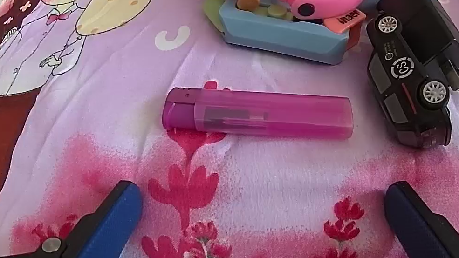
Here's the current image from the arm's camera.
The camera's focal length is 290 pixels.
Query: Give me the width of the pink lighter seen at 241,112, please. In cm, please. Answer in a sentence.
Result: The breadth of the pink lighter seen at 241,112 is about 1.9 centimetres.
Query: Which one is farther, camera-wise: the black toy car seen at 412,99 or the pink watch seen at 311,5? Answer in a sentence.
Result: In terms of distance to the camera, between the black toy car seen at 412,99 and the pink watch seen at 311,5 the larger belongs to the pink watch.
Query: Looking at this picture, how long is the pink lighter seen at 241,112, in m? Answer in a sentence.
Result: Measured end to end, the pink lighter seen at 241,112 is approximately 0.079 metres.
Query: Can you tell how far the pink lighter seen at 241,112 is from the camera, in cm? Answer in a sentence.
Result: The z-distance from the camera to the pink lighter seen at 241,112 is 11.6 centimetres.
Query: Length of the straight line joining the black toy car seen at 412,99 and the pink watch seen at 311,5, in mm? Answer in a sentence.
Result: Between the black toy car seen at 412,99 and the pink watch seen at 311,5, the distance is 64 millimetres.
